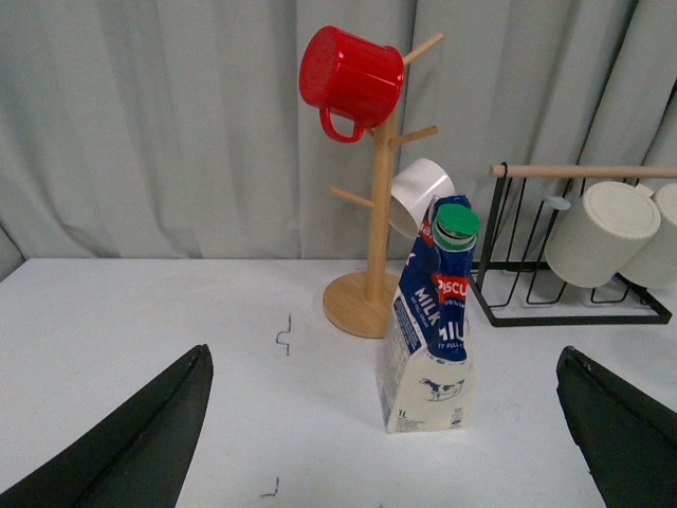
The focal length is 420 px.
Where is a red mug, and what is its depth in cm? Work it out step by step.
Pixel: (351, 76)
Edge pixels: (330, 137), (364, 39)
Apparent size = sqrt((364 - 330)**2 + (137 - 39)**2) = 104 px
Physical size ~ 8.5 cm
Depth = focal length * physical size / apparent size = 420 * 8.5 / 104 = 34.3 cm
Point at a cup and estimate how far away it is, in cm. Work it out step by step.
Pixel: (615, 219)
Edge pixels: (574, 203), (630, 259)
Apparent size = sqrt((630 - 574)**2 + (259 - 203)**2) = 79 px
Physical size ~ 7.9 cm
Depth = focal length * physical size / apparent size = 420 * 7.9 / 79 = 42.0 cm
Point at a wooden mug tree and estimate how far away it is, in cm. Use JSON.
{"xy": [358, 298], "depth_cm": 52.7}
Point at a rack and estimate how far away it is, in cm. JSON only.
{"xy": [506, 285], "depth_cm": 58.0}
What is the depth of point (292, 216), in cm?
57.7
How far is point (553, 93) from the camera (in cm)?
47.7
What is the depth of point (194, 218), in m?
0.573
